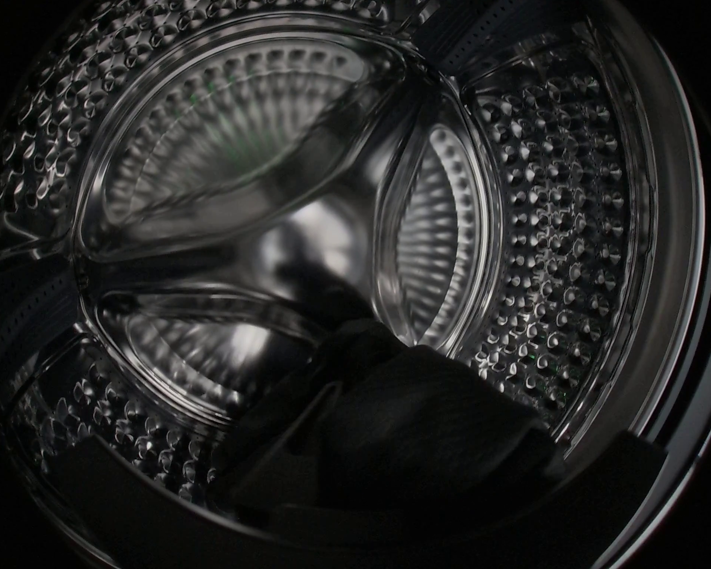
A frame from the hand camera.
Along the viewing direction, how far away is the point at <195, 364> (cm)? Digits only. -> 14.6
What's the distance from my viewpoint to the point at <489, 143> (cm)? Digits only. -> 18.0
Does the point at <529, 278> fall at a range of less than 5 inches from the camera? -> no
